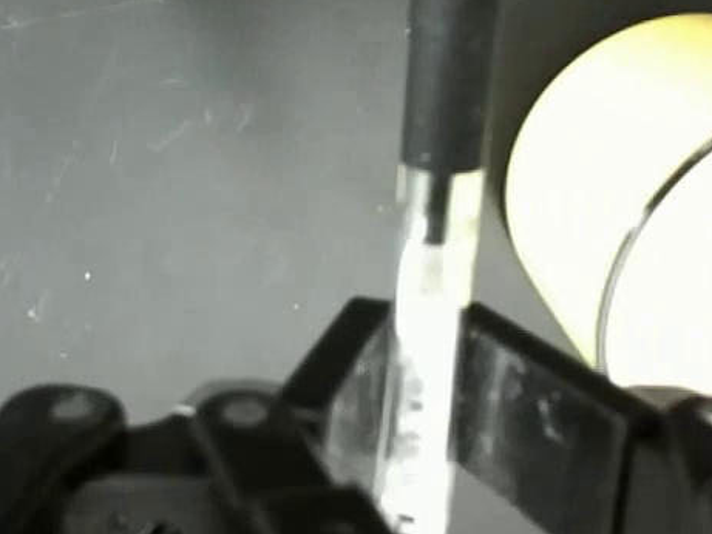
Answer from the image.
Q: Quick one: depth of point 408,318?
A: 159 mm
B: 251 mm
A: A
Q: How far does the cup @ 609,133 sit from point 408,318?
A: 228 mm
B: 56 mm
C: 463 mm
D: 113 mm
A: D
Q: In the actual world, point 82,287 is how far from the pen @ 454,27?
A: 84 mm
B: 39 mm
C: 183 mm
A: C
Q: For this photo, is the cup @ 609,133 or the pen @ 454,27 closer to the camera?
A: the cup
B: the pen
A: B
